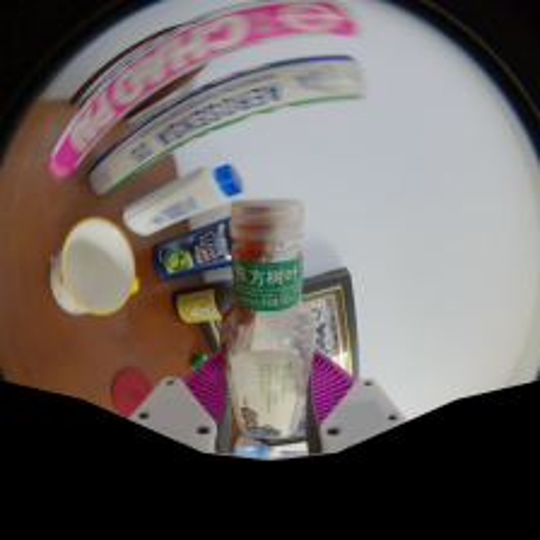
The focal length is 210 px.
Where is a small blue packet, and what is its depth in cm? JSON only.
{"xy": [198, 249], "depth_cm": 32.2}
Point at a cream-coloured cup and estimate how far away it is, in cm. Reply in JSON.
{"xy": [95, 266], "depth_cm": 18.8}
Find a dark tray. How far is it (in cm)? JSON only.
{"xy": [331, 300], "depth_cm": 44.2}
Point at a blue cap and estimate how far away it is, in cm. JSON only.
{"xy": [227, 179], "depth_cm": 26.1}
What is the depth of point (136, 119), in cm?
28.7
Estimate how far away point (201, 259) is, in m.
0.325
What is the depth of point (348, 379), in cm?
9.7
